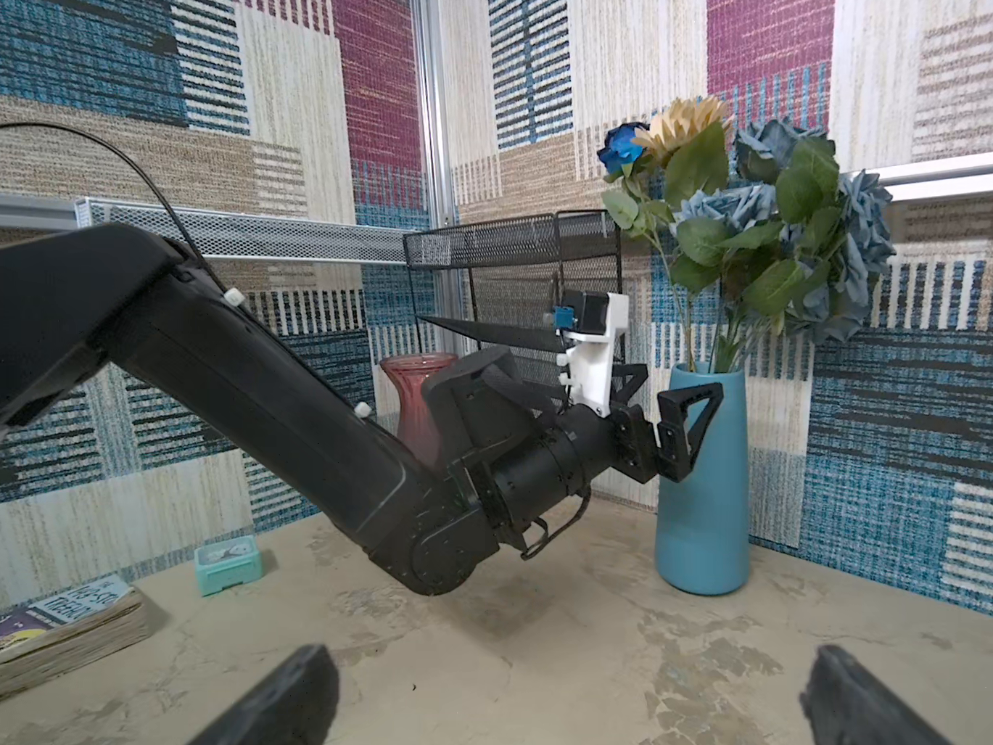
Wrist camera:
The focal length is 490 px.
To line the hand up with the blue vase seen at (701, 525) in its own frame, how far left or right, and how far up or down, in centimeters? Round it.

13 centimeters to the right, 24 centimeters down

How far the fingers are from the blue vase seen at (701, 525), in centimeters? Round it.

42 centimeters

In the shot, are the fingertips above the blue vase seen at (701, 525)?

no

